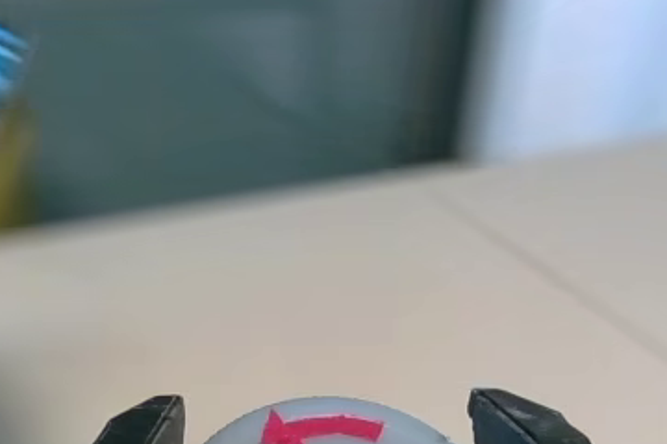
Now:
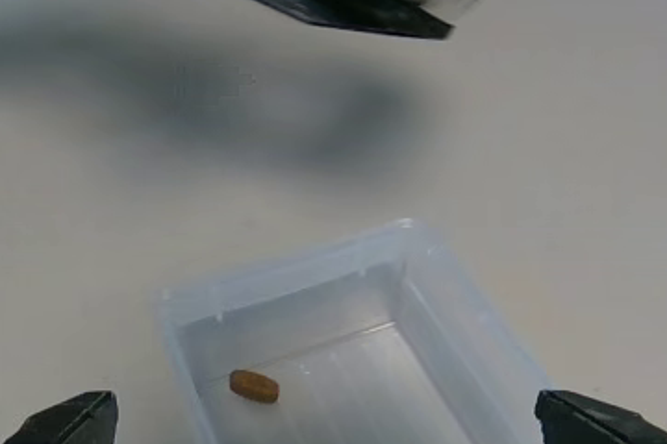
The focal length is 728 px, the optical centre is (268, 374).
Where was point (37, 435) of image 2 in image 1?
on the gripper
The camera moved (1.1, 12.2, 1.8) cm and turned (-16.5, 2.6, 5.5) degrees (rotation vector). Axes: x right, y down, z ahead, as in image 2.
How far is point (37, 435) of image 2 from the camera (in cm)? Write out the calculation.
In image 1: it moves with the camera, so can't triangulate
Estimated depth: about 9.8 cm
